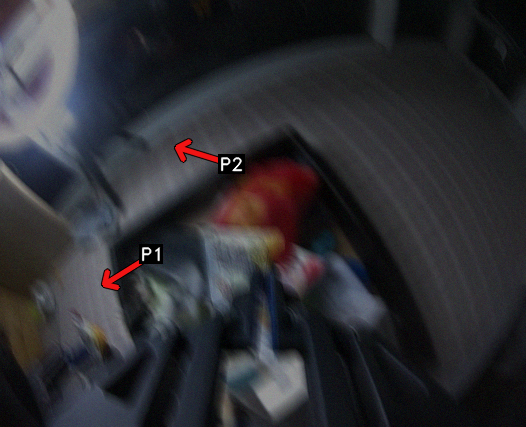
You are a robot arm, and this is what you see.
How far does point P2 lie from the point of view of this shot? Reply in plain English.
Relative to the camera, point P2 sits at a depth of 32.4 cm.

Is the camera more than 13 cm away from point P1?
Yes.

